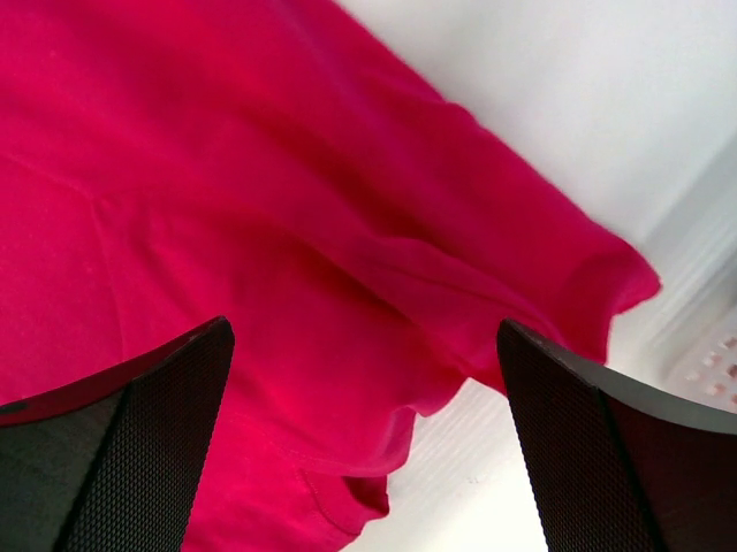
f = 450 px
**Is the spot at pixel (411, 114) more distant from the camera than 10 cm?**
Yes.

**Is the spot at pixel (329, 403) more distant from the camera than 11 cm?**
Yes.

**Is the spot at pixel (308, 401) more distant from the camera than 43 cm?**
No.

